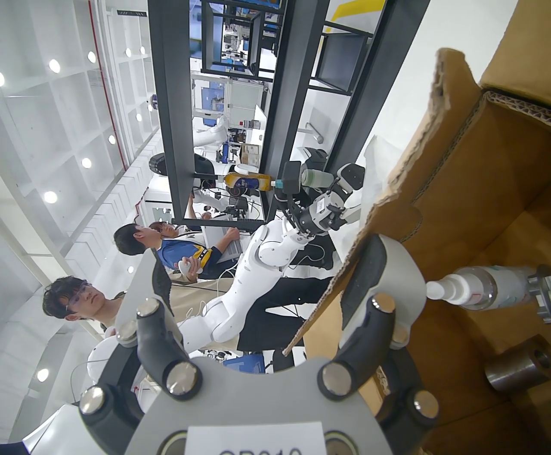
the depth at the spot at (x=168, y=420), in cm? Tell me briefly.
5.0 cm or so.
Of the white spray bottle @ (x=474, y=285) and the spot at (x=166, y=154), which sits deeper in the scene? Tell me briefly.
Farther: the spot at (x=166, y=154)
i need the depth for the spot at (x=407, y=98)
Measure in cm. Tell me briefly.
I'd estimate 36.1 cm.
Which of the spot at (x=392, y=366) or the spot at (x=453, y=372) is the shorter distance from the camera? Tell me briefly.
The spot at (x=392, y=366) sits closer.
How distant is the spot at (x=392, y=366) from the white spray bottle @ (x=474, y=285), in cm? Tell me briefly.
That's roughly 14.4 cm.
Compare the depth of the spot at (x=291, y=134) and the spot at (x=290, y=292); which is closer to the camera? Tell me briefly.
That would be the spot at (x=291, y=134).
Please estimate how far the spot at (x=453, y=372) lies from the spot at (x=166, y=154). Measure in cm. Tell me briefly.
They're about 70.3 cm apart.
